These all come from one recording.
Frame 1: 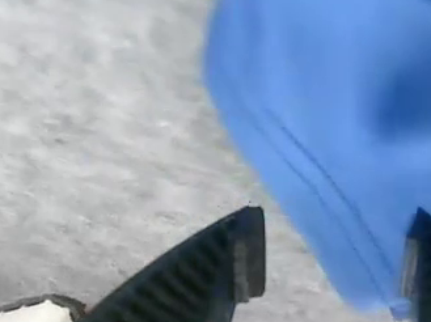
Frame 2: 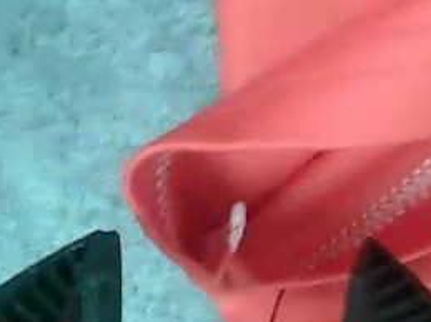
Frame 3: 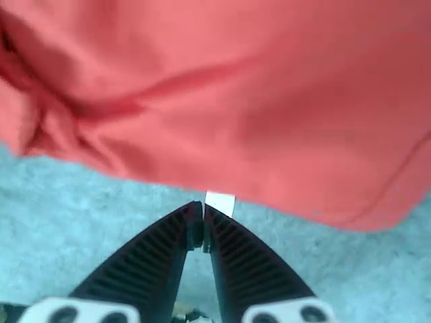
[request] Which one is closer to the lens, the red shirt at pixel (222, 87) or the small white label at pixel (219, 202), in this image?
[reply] Measured from the camera, the closer of the red shirt at pixel (222, 87) and the small white label at pixel (219, 202) is the red shirt.
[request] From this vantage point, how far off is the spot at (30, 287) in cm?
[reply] The depth of the spot at (30, 287) is 23.9 cm.
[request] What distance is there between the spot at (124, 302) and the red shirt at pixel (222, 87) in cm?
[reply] The distance of the spot at (124, 302) from the red shirt at pixel (222, 87) is about 9.1 cm.
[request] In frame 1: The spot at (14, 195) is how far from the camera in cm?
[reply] The estimated depth of the spot at (14, 195) from the camera is 21.6 cm.
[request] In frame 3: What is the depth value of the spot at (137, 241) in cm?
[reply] Seen from the camera, the spot at (137, 241) lies at a depth of 10.3 cm.
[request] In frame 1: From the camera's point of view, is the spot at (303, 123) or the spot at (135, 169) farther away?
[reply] Comparing the spot at (135, 169) with the spot at (303, 123), the object at greater depth is the spot at (135, 169).
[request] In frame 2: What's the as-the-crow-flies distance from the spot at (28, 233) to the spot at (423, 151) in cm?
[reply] The distance from the spot at (28, 233) to the spot at (423, 151) is 9.9 cm.
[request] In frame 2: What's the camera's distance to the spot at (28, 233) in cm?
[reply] Seen from the camera, the spot at (28, 233) lies at a depth of 18.7 cm.
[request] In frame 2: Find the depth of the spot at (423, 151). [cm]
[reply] Along the camera's viewing axis, the spot at (423, 151) is 13.9 cm out.
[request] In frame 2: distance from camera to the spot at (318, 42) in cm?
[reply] From the look of it, the spot at (318, 42) is 13.8 cm from the camera.
